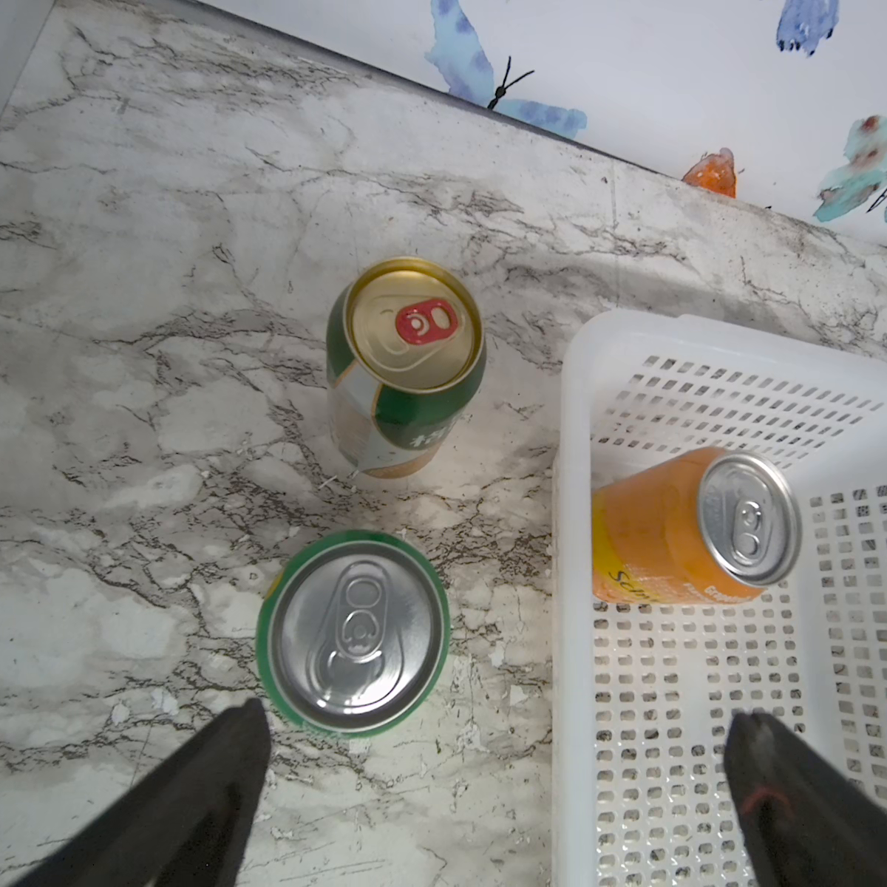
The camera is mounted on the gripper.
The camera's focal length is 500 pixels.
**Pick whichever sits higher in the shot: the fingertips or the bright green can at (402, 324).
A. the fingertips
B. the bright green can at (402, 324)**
B

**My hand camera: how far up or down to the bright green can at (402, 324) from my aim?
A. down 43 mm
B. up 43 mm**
B

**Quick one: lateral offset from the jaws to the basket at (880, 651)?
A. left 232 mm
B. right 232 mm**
B

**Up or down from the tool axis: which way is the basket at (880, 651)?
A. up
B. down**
B

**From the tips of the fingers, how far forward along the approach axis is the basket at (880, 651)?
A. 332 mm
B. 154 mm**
B

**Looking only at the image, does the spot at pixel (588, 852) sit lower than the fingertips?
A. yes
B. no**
A

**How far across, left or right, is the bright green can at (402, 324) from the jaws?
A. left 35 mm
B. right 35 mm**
A

